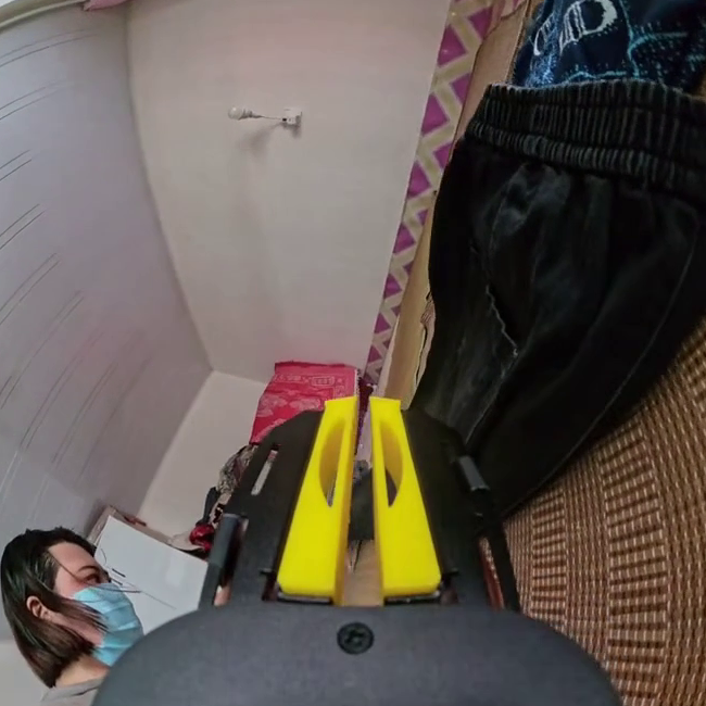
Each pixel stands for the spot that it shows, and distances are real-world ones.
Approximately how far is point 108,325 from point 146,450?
1741mm

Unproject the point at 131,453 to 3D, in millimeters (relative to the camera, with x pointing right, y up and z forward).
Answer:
(-2769, -1124, 3153)

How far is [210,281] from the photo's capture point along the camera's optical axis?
140.36 inches

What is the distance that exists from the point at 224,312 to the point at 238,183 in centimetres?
177.4

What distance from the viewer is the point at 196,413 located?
434.6 centimetres

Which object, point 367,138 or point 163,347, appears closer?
point 367,138

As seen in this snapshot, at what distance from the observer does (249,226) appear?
2933 mm

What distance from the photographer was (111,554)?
90.26 inches

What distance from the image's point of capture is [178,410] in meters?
4.081

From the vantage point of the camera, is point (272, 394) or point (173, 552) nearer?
point (173, 552)

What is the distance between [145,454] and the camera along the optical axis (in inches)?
133.56

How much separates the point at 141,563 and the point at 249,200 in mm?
3819

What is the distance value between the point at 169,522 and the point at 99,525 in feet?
3.161

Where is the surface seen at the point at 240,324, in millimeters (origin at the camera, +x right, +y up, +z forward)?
(-1481, 410, 3994)

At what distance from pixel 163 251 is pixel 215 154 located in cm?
140.7

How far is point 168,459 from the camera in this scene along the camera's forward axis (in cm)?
380.2

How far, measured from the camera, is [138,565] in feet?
7.564

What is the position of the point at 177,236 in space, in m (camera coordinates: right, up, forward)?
(-1.970, 1.386, 3.144)

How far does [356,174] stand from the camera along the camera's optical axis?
7.673 feet

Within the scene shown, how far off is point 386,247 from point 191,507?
3.851 metres
